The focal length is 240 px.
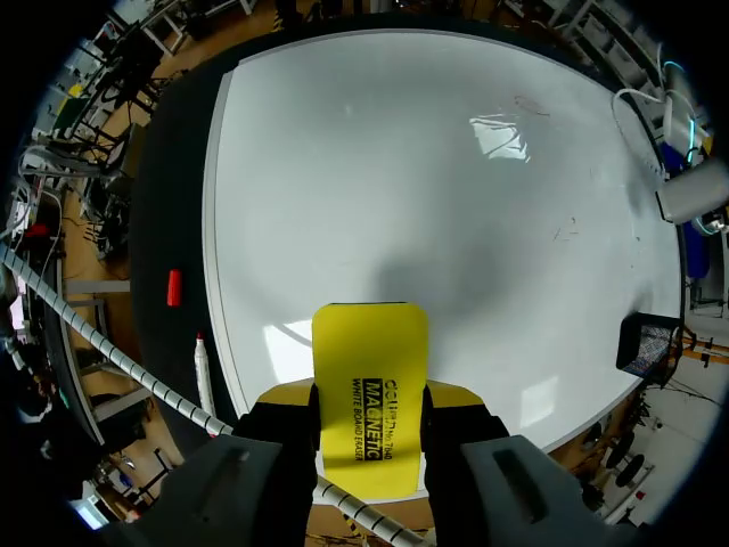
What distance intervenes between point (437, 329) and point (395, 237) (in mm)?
82

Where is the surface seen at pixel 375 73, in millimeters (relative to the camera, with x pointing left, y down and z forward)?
(-5, -222, 190)

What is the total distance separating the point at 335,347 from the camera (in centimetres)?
9.3

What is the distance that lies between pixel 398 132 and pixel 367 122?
0.100 ft

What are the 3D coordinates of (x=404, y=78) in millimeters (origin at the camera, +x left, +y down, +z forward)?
(-37, -215, 189)

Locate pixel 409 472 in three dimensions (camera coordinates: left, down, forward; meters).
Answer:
(-0.018, 0.092, 0.086)

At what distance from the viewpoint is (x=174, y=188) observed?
0.198 meters

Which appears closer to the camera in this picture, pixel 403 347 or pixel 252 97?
pixel 403 347

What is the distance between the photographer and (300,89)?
191 mm

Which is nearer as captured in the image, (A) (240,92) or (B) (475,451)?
(B) (475,451)

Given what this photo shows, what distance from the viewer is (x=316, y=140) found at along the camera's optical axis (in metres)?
0.190

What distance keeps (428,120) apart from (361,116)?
2.52 inches

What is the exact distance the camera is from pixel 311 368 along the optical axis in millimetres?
189

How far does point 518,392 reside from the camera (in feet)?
0.609

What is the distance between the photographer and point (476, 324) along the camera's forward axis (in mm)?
187

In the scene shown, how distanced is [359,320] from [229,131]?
0.253 metres

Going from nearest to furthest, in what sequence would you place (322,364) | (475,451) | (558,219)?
(475,451) → (322,364) → (558,219)

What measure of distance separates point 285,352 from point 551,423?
1.009ft

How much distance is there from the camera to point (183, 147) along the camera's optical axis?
0.198 meters

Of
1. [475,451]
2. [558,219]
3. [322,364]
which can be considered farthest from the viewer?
[558,219]

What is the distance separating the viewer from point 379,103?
0.189 m

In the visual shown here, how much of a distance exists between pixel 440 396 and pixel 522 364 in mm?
159

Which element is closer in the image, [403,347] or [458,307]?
[403,347]
